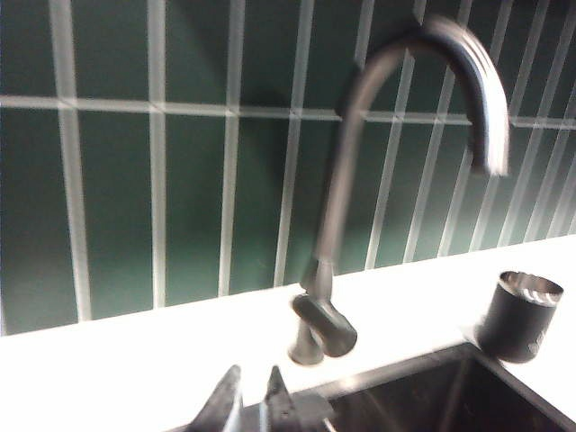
Operator: how much further does the gripper need to advance to be level with the faucet
Robot: 0.246 m
Operator: Is the target, the faucet, left or right of where the fingers are?
Robot: right
